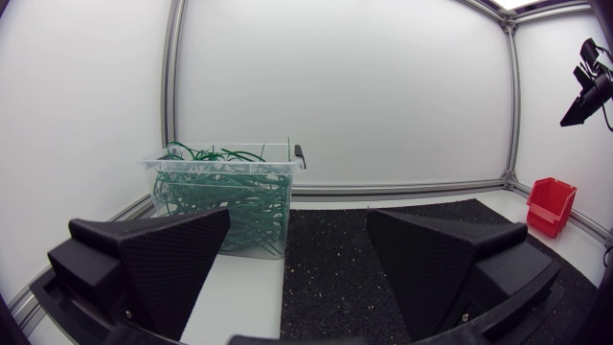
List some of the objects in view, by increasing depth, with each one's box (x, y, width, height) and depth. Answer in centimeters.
1. black speckled rubber mat: [281, 199, 315, 146]; 26.5 cm
2. clear plastic bin: [144, 144, 162, 115]; 30.1 cm

